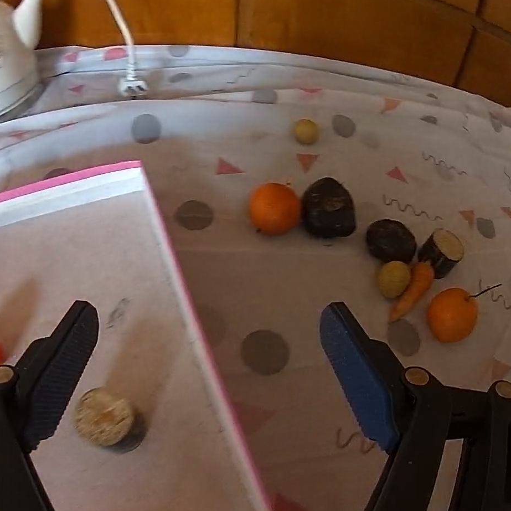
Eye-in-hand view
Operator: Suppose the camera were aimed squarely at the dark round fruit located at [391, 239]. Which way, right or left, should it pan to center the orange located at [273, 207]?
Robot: Left.
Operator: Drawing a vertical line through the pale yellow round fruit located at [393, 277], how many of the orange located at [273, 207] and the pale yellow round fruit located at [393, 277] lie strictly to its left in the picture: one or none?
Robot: One.
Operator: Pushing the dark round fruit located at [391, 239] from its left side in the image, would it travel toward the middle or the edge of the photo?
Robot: The edge.
